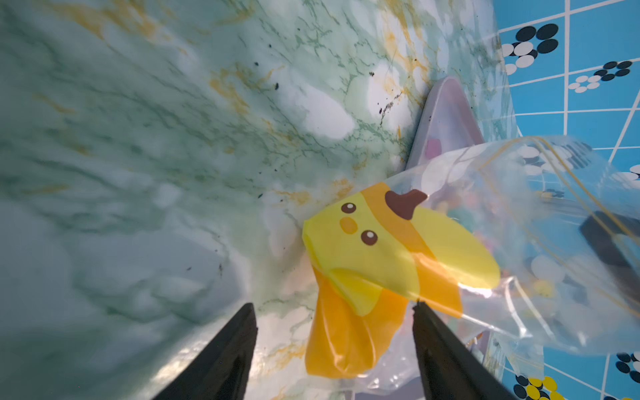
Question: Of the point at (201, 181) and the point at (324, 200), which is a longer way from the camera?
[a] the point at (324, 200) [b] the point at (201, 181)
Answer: [a] the point at (324, 200)

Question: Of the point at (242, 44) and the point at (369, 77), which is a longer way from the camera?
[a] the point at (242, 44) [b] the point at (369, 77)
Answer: [b] the point at (369, 77)

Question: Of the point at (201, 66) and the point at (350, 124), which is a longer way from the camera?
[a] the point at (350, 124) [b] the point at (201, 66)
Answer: [a] the point at (350, 124)

